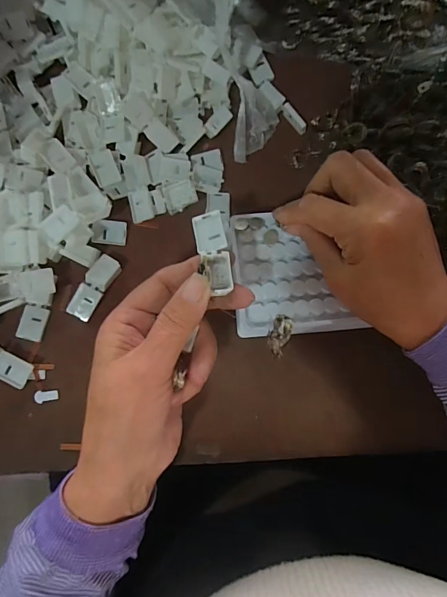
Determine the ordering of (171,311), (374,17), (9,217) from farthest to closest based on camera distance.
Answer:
(374,17)
(9,217)
(171,311)

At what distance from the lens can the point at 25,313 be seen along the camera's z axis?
1.017 ft

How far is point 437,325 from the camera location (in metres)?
0.249

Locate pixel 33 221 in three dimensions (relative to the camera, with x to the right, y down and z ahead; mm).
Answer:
(-146, -59, 298)

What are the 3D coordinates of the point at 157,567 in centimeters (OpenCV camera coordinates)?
(-5.4, 22.1, 32.0)

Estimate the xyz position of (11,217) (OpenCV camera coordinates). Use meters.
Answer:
(-0.165, -0.063, 0.302)

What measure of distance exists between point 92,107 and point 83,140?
0.028 m

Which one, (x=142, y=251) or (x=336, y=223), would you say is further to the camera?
(x=142, y=251)

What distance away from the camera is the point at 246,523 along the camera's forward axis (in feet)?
1.147

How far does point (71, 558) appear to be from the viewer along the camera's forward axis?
223 mm

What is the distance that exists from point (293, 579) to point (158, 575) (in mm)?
126

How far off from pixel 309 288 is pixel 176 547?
245 mm

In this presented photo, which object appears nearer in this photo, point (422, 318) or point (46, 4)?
point (422, 318)

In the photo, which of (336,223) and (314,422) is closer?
(336,223)

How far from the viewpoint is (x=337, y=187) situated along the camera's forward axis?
0.263 metres

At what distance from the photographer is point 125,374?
21.4cm

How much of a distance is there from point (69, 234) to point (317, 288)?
193 mm

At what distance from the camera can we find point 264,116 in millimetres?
334

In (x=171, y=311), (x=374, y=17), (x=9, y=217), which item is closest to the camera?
(x=171, y=311)

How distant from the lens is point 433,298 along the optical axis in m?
0.252

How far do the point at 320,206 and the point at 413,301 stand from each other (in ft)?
0.279

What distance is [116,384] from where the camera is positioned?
21.4cm

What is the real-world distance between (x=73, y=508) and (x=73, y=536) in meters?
0.017
